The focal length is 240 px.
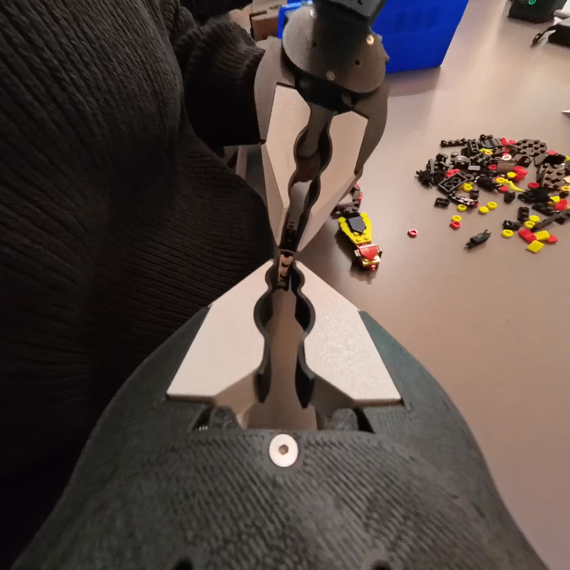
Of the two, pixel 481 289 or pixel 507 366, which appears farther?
pixel 481 289

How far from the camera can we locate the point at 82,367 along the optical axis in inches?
5.22

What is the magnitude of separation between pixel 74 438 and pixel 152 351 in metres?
0.059

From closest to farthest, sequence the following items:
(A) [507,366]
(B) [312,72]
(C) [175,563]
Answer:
(C) [175,563]
(B) [312,72]
(A) [507,366]

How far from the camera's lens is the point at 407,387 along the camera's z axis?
0.067 metres

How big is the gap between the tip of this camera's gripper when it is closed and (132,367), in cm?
11.9

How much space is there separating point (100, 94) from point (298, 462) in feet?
0.610

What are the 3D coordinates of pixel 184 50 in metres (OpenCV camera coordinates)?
(-0.114, -0.267, 0.272)

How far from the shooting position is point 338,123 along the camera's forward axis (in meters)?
0.158

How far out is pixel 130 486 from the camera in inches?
1.76

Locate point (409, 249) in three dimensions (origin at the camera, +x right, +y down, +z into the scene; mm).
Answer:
(127, -36, 244)

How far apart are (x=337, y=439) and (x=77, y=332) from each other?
14.6 centimetres

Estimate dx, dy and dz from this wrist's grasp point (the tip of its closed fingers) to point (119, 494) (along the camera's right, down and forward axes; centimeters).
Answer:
(-3.0, 5.3, -10.9)

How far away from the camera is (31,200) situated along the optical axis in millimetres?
107

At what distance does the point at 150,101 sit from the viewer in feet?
0.525

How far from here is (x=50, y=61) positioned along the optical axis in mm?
105

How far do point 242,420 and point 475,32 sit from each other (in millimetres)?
766

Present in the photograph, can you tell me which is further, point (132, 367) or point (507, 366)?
point (507, 366)

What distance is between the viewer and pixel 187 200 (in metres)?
0.211

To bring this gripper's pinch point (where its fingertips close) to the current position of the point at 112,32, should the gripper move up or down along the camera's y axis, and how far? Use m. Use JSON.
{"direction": "up", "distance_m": 0.125}

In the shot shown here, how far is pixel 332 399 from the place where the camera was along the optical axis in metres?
0.068

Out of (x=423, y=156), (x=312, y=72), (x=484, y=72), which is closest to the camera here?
(x=312, y=72)

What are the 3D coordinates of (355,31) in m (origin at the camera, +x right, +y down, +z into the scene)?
(0.048, -0.171, 0.161)

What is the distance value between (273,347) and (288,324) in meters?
0.025

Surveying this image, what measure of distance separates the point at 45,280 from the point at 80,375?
0.055 meters

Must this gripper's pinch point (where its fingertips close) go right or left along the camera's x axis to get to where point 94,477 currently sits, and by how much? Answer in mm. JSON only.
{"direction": "left", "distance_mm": 39}

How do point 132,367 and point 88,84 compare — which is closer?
point 88,84
